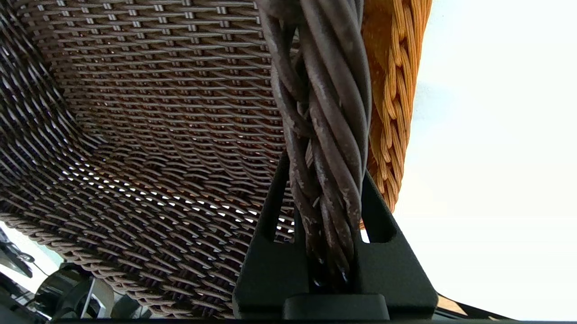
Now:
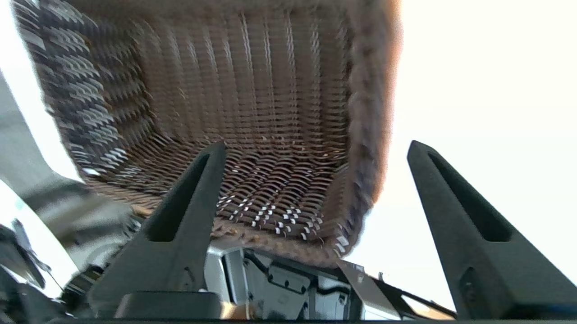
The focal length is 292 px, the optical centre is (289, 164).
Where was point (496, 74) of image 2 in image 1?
[550, 33]
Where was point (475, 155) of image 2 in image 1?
[505, 135]
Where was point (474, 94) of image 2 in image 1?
[515, 61]
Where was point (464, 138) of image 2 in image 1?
[494, 115]
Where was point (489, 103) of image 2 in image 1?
[533, 72]
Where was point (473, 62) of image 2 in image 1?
[521, 17]
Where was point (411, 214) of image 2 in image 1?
[423, 201]
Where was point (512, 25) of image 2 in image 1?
out of view
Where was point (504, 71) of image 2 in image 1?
[562, 29]
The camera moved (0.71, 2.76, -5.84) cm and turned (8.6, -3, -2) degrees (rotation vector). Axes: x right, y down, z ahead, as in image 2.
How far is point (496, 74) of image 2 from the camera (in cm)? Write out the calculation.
Same point in image 1: (550, 33)
Lens distortion: small
Corrected for the turn = (550, 33) rotated by (-8.6, 3, 2) degrees = (568, 87)
Parallax in x = 568 - 496 = 72 px
Pixels from centre = 568 - 289 = 279 px
Depth = (focal length * move right - pixels from centre * move ahead) / parallax = (292 * 0.71 - 279 * (-5.84)) / 72 = (207.32 - (-1629.36)) / 72 = 1836.68 / 72 = 25.5 cm
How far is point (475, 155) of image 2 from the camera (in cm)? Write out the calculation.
Same point in image 1: (505, 135)
Lens distortion: small
Corrected for the turn = (505, 135) rotated by (-8.6, 3, 2) degrees = (529, 187)
Parallax in x = 529 - 475 = 54 px
Pixels from centre = 529 - 289 = 240 px
Depth = (focal length * move right - pixels from centre * move ahead) / parallax = (292 * 0.71 - 240 * (-5.84)) / 54 = (207.32 - (-1401.6)) / 54 = 1608.92 / 54 = 29.8 cm
